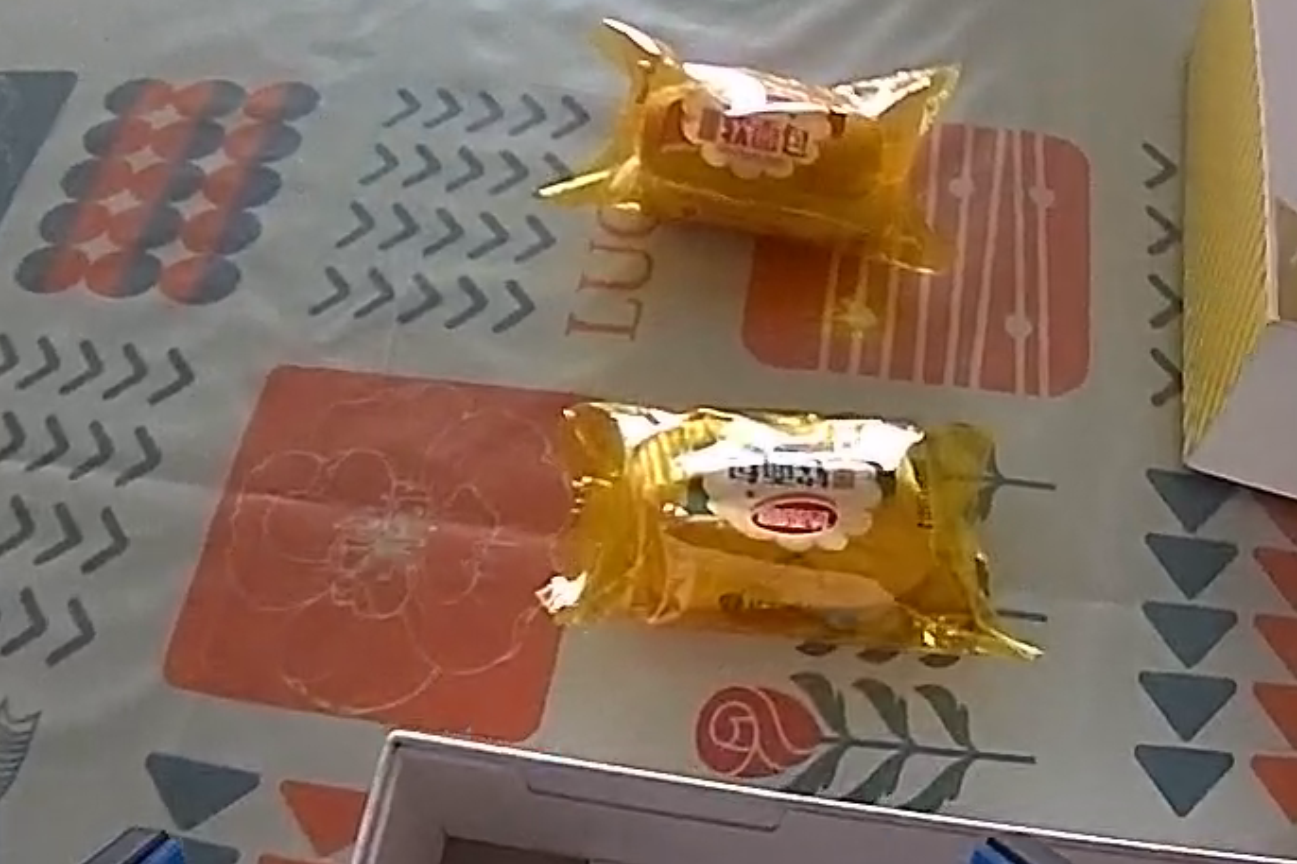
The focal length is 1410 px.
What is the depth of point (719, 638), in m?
0.352
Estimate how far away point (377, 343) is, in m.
0.401
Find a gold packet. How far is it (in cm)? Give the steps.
Pixel: (704, 518)
Endpoints: (573, 515), (978, 540)
Apparent span = √((978 − 573)² + (540 − 515)²) = 406 px
True span ≈ 9.9 cm
Depth = focal length × true span ÷ apparent span = 1410 × 9.9 ÷ 406 = 34.4 cm
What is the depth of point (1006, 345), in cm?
38.9
